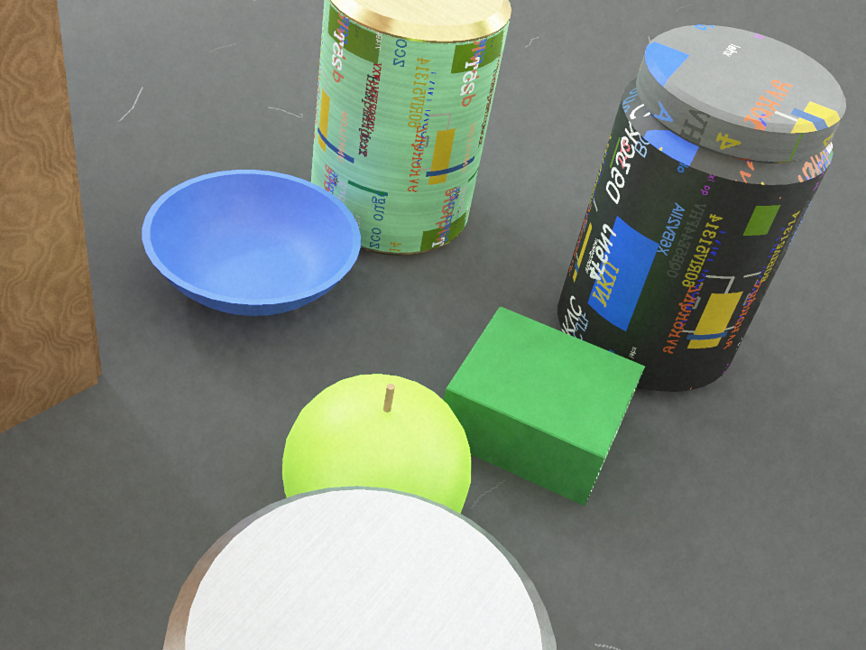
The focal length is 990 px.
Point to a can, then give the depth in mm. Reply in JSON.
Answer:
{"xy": [406, 114], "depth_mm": 385}

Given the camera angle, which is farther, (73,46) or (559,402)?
(73,46)

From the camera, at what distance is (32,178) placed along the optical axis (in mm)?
289

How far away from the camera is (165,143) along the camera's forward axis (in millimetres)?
476

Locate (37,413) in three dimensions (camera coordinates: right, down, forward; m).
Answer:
(-0.139, 0.031, 0.346)

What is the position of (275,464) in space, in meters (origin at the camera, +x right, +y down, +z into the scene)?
(-0.055, 0.049, 0.346)

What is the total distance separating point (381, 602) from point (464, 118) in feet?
0.817

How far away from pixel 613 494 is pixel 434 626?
18.4 centimetres

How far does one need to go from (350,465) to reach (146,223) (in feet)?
0.525

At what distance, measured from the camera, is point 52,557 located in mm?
307

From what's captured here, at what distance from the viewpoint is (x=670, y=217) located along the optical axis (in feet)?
1.117

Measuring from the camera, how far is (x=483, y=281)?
43.5 cm

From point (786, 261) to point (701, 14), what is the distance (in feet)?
0.874

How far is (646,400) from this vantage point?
39.6 cm

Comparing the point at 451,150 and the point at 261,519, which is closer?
the point at 261,519

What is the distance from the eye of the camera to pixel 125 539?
31.6 centimetres

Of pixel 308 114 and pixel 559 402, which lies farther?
pixel 308 114

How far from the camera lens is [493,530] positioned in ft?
1.112

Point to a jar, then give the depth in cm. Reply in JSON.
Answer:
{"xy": [698, 199], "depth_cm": 33.2}
